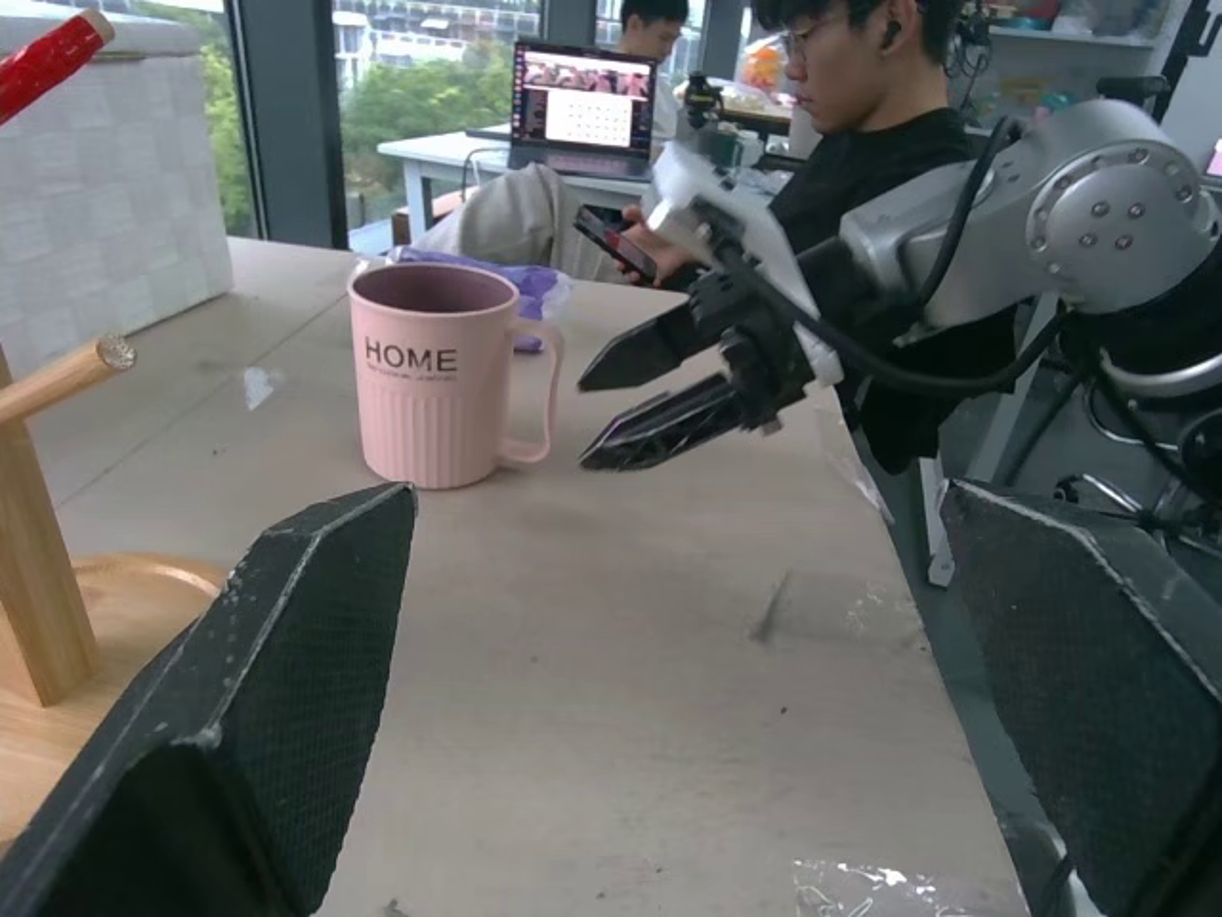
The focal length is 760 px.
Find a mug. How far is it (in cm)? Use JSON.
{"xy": [442, 371], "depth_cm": 35.1}
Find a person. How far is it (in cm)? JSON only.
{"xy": [869, 132], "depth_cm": 90.4}
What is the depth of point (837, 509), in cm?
40.8
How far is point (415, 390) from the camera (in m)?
0.356
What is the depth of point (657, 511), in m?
0.385
